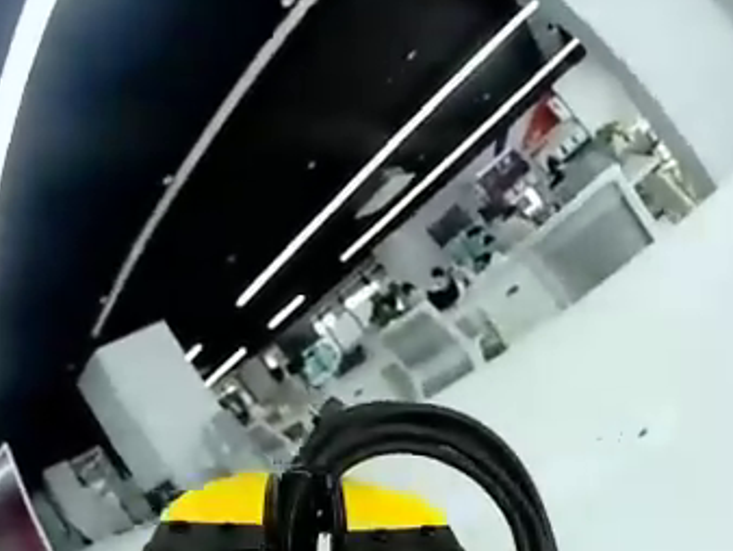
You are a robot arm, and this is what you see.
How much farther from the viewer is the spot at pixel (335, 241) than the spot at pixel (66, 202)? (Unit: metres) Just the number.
2.64

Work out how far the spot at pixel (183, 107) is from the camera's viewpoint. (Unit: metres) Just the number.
2.55

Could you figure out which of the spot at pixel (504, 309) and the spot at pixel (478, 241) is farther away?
spot at pixel (478, 241)

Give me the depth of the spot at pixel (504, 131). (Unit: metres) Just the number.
4.81

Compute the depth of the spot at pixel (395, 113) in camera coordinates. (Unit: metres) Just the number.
4.24

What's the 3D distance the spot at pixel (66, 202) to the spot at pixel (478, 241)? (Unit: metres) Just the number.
3.77

